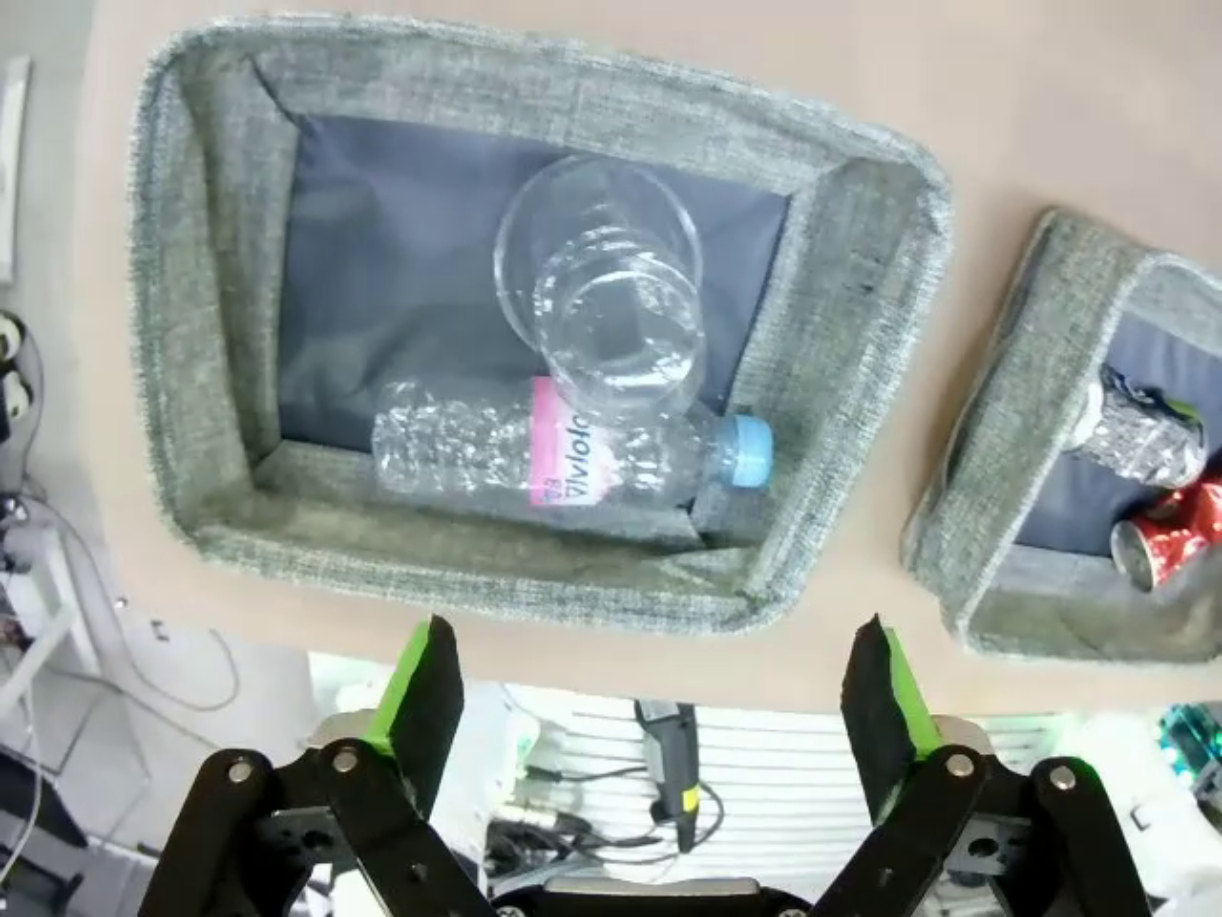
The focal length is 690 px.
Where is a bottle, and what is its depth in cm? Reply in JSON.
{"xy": [455, 440], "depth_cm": 27.1}
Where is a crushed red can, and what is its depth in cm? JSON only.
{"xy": [1177, 530], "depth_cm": 33.0}
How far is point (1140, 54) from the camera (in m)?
0.238
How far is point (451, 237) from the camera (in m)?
0.278
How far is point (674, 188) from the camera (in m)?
0.272
